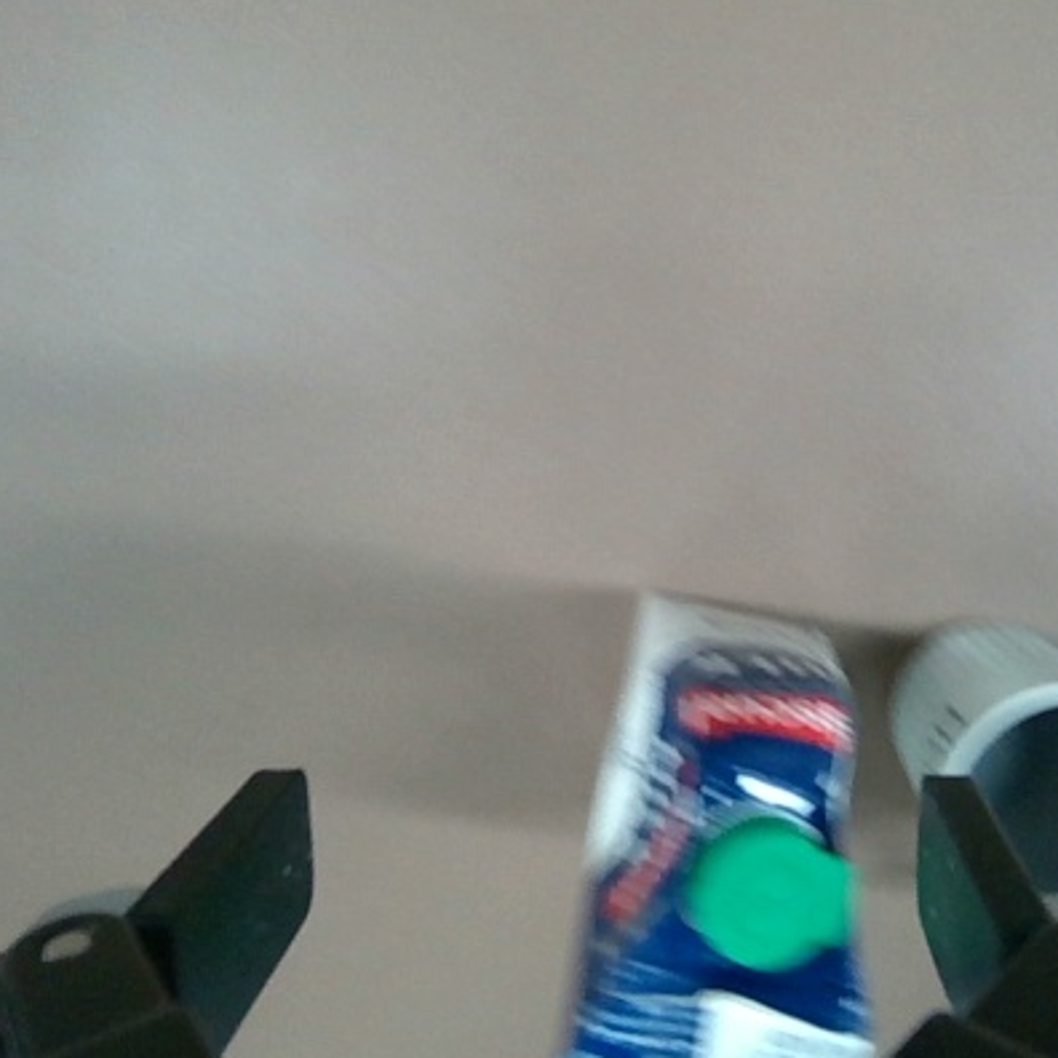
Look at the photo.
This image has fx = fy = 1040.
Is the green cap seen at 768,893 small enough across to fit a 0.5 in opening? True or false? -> False.
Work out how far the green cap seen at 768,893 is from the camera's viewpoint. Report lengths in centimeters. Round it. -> 22
